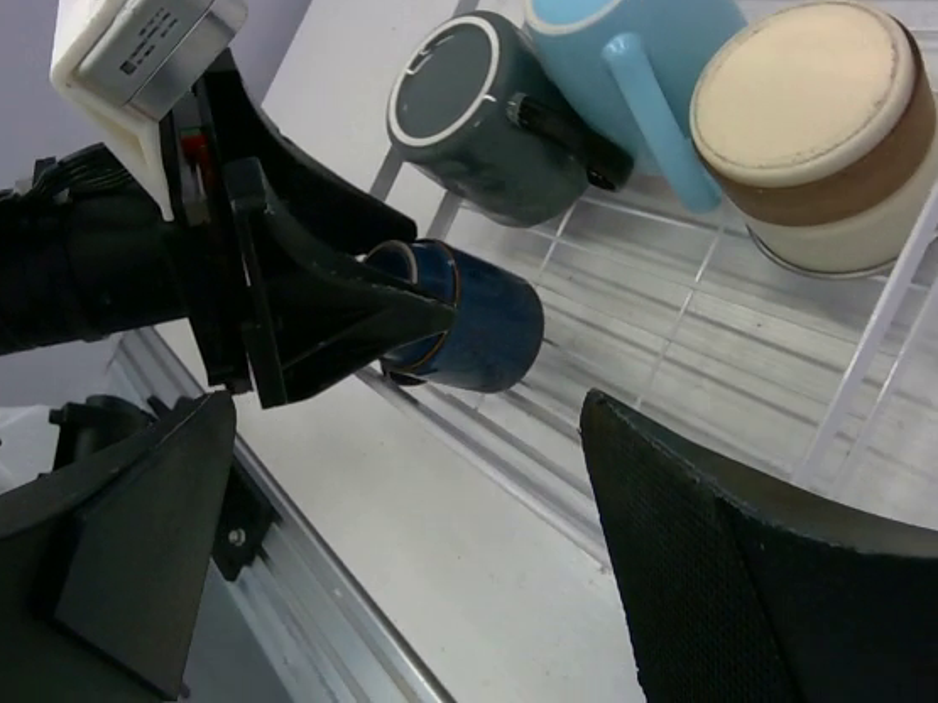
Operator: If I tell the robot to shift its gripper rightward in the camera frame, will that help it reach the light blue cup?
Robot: Yes.
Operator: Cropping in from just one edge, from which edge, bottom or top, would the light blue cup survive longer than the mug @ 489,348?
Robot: Bottom.
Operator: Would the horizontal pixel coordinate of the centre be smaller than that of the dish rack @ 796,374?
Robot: Yes.
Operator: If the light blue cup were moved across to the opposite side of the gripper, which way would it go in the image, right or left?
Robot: Left.
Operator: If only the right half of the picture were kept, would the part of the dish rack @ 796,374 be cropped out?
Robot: No.
